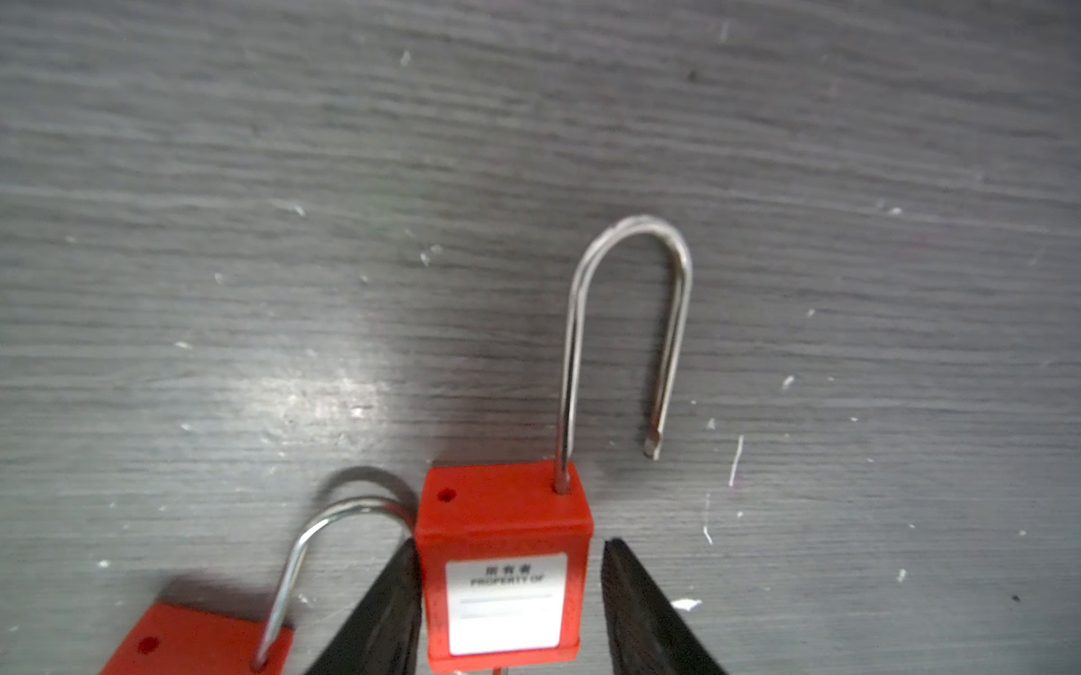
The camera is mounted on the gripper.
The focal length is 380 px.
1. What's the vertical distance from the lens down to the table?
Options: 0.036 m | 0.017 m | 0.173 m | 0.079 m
0.079 m
